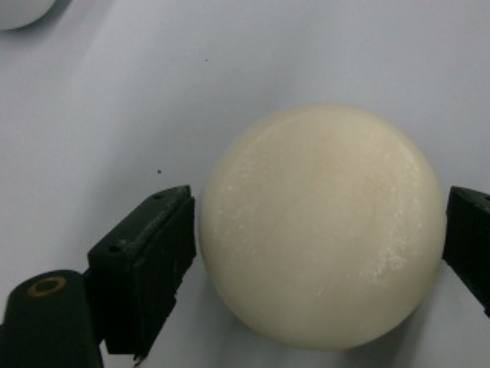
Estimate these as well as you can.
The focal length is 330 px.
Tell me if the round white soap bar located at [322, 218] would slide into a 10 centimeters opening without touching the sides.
yes
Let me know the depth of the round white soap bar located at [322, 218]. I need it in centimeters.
about 8.2 centimeters
